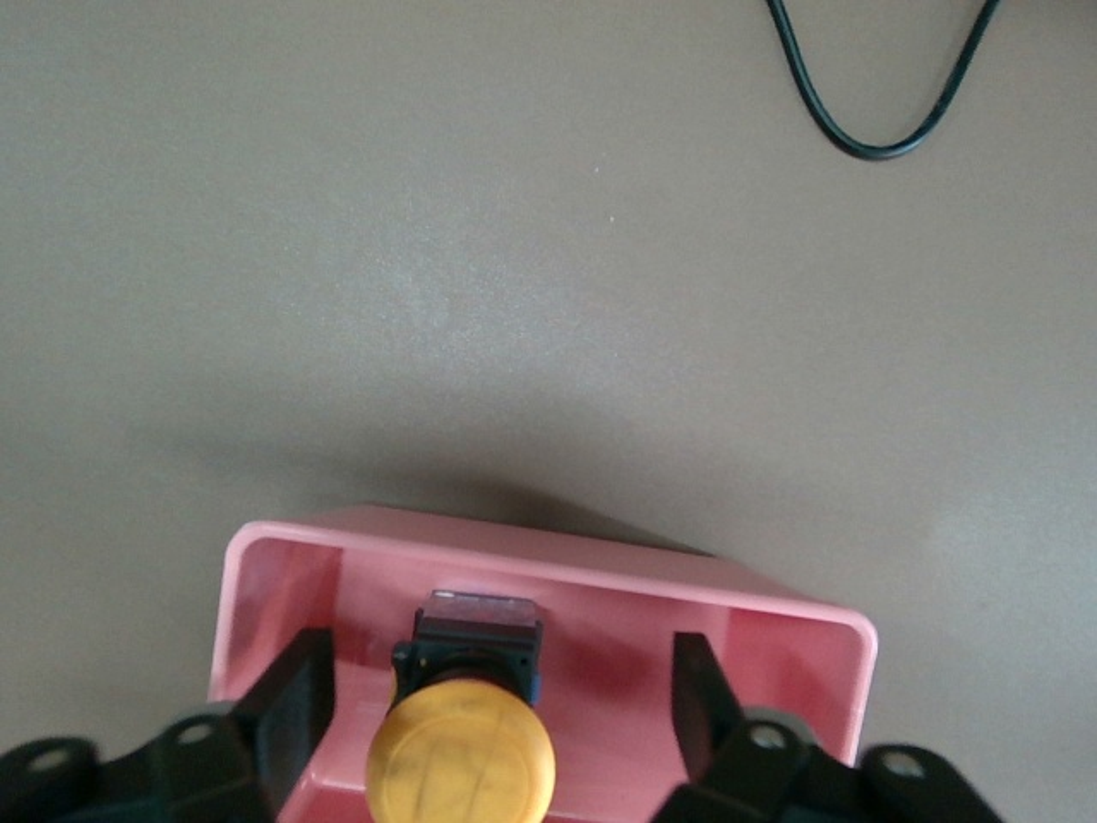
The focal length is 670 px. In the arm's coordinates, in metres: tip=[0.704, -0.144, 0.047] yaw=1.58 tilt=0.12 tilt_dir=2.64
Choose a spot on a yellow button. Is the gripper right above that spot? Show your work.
Yellow button: pixel (465, 755)
Spot straight below the gripper: (509, 655)
Error right in the image ≈ -0.009 m
Error up in the image ≈ -0.008 m
Image right, in the arm's axes = (cos(yaw), sin(yaw)) = (cos(1.58), sin(1.58)) = (-0.009, 1.000)
Image up, in the arm's axes = (-sin(yaw), cos(yaw)) = (-1.000, -0.009)
Move = error right × image right + error up × image up = -0.009 × (-0.009, 1.000) + (-0.008) × (-1.000, -0.009) = (0.008, -0.009) m
New position = tip + move = (0.704, -0.144) + (0.008, -0.009) = (0.712, -0.153) m
Distance to move = √(0.008² + (-0.009)²) = 0.012 m
Lined up (within 0.02 m)? 0.012 < 0.02, so yes
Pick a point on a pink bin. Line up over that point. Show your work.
Pink bin: pixel (566, 575)
Spot straight below the gripper: (509, 655)
Error right in the image ≈ 0.013 m
Error up in the image ≈ 0.023 m
Image right, in the arm's axes = (cos(yaw), sin(yaw)) = (cos(1.58), sin(1.58)) = (-0.009, 1.000)
Image up, in the arm's axes = (-sin(yaw), cos(yaw)) = (-1.000, -0.009)
Move = error right × image right + error up × image up = 0.013 × (-0.009, 1.000) + 0.023 × (-1.000, -0.009) = (-0.023, 0.013) m
New position = tip + move = (0.704, -0.144) + (-0.023, 0.013) = (0.681, -0.131) m
Distance to move = √((-0.023)² + 0.013²) = 0.026 m
Already lined up (within 0.02 m)? 0.026 ≥ 0.02, so no
